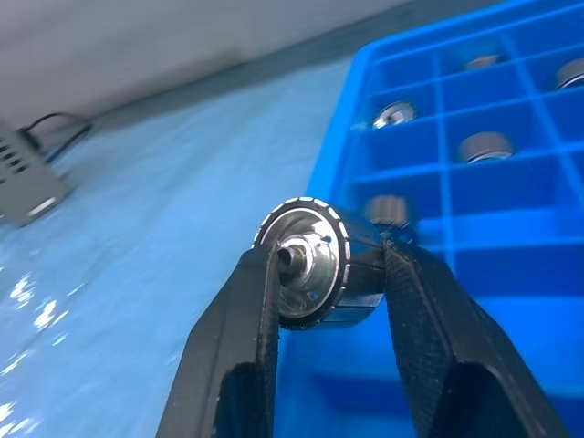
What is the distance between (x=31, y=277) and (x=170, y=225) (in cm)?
16.9

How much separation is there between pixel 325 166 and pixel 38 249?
1.292ft

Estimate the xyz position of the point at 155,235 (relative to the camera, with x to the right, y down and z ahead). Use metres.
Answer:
(-0.131, 0.015, 0.342)

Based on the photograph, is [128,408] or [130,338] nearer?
[128,408]

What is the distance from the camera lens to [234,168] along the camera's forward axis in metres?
0.38

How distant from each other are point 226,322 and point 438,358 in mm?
38

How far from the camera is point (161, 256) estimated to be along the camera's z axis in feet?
1.02

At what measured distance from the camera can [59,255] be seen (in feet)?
1.27

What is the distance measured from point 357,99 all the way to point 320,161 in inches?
2.71

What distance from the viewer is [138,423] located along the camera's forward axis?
19.5 centimetres

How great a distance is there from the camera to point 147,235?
0.35m

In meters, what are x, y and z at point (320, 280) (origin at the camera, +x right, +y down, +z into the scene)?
(0.007, 0.015, 0.090)

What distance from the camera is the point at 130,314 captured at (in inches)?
10.59

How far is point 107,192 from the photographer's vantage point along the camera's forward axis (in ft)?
1.55

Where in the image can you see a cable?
[80, 133]

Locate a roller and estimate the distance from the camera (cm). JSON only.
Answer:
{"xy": [311, 264], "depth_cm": 9.2}

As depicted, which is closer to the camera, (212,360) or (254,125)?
(212,360)

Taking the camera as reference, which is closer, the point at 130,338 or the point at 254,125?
the point at 130,338

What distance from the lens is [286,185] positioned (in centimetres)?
31.7
